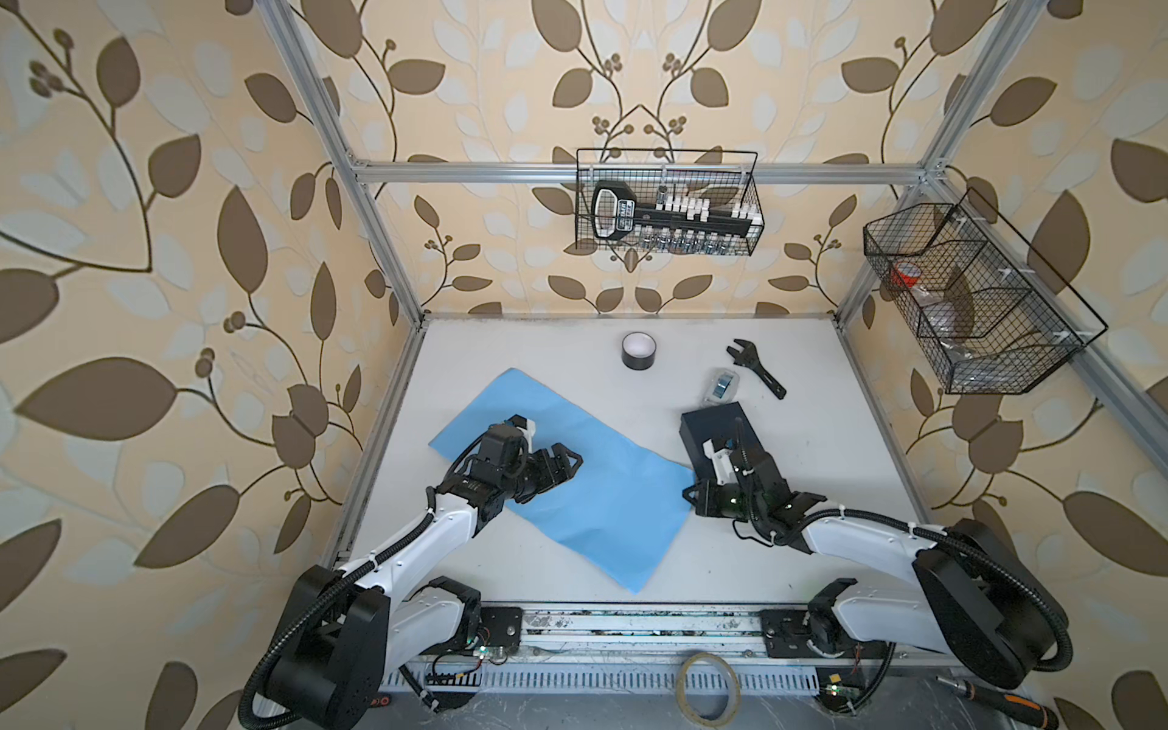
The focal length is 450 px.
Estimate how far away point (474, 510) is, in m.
0.595
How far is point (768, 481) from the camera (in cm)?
69.6
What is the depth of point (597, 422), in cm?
103.7
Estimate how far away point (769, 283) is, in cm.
118.2
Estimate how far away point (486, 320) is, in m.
1.227
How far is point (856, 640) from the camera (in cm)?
62.5
